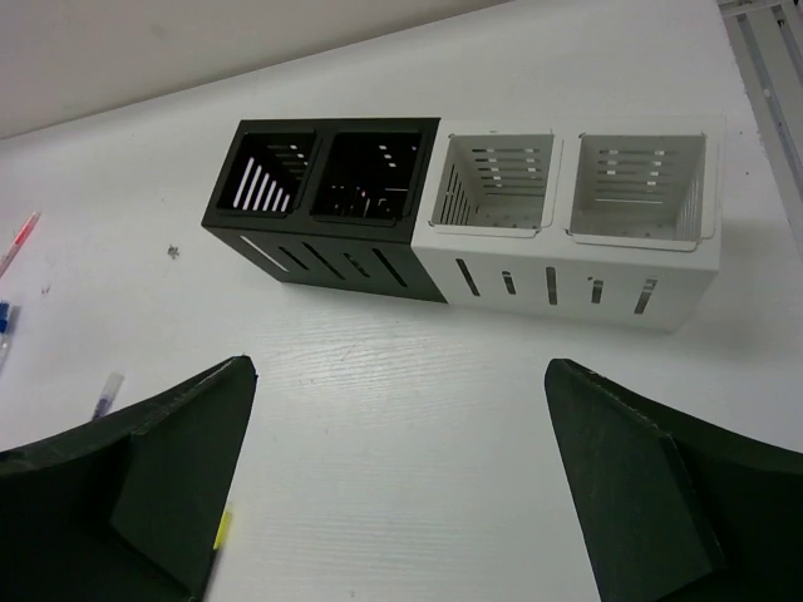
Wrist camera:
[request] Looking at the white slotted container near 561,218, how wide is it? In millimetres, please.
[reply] approx. 183mm
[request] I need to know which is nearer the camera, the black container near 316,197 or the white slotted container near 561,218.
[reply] the white slotted container
